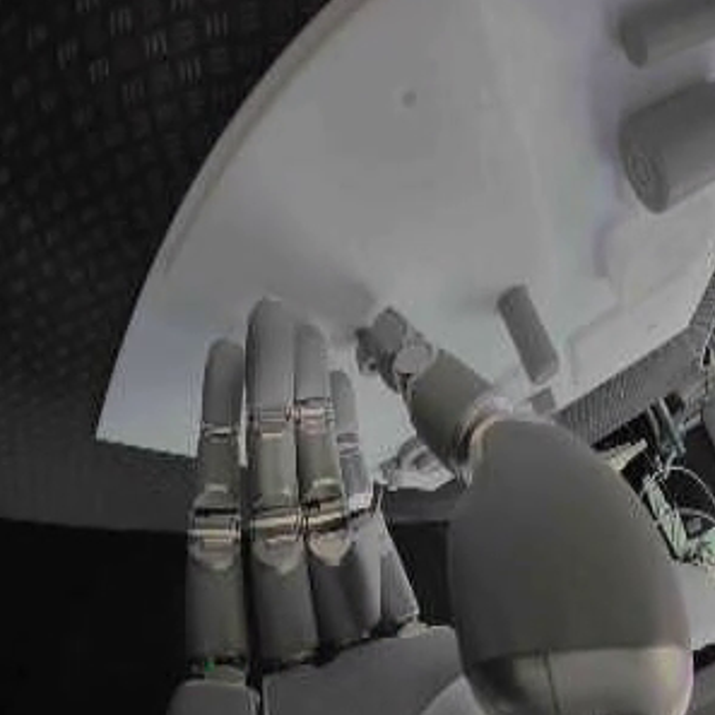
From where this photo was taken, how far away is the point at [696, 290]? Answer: 0.195 m
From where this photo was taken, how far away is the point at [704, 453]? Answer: 0.715 m
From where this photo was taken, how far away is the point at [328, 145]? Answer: 0.086 m
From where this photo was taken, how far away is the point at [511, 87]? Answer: 0.089 m
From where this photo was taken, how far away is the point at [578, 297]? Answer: 0.175 m
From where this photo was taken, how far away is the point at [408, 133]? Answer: 0.088 m
